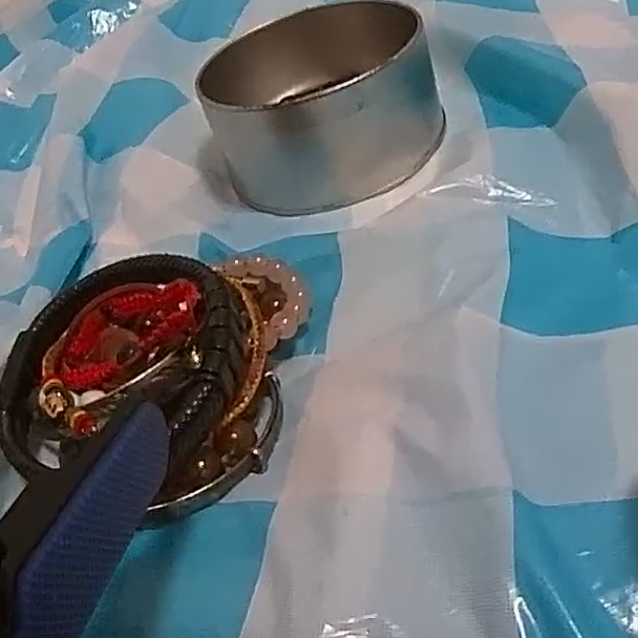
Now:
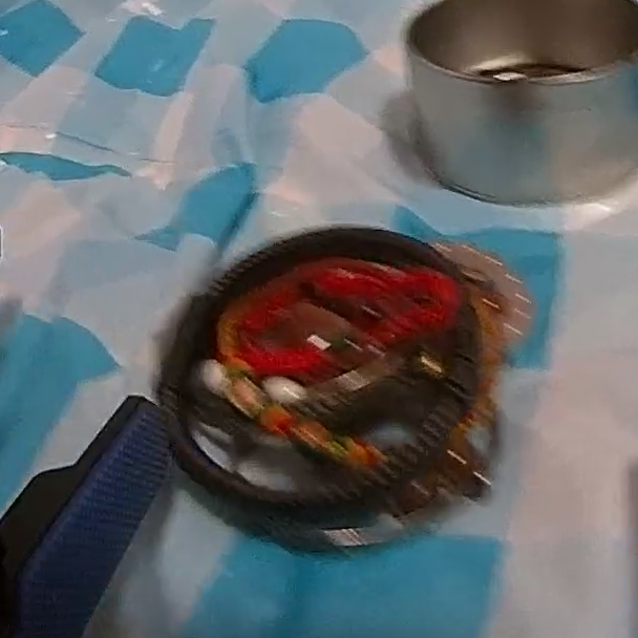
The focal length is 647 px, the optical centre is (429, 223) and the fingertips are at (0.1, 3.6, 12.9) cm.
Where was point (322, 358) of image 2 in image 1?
[112, 367]
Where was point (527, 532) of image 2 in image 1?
[294, 493]
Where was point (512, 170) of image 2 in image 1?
[302, 183]
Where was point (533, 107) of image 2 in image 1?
[308, 124]
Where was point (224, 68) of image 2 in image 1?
[62, 138]
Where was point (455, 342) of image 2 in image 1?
[211, 337]
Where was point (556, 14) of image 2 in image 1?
[336, 34]
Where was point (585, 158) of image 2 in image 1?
[368, 160]
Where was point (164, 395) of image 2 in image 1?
[1, 416]
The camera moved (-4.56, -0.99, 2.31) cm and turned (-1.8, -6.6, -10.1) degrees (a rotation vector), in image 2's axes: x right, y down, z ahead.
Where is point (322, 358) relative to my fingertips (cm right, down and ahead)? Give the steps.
Same point in image 1: (112, 367)
Lens distortion: too large to triangulate
Estimated depth: about 13.6 cm
Right of the camera = (x - centre x) * depth / focal length = (322 - 429) * 13.6 / 647 = -2.2 cm
Down from the camera = (y - centre y) * depth / focal length = (358 - 223) * 13.6 / 647 = 2.8 cm
Offset = (right, down, depth) - fingertips = (-2.2, 2.8, 13.6) - (0.1, 3.6, 12.9) = (-2.3, -0.8, 0.7) cm
Between the fingers? maybe
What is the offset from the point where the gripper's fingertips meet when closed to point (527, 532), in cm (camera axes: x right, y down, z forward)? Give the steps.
Same point in image 1: (294, 493)
Lens distortion: too large to triangulate
Estimated depth: about 12.1 cm
Right of the camera: about 2.0 cm
Down from the camera: about 6.3 cm
Offset = (right, down, depth) - fingertips = (2.0, 6.3, 12.1) - (0.1, 3.6, 12.9) = (1.9, 2.7, -0.8) cm
Between the fingers? no
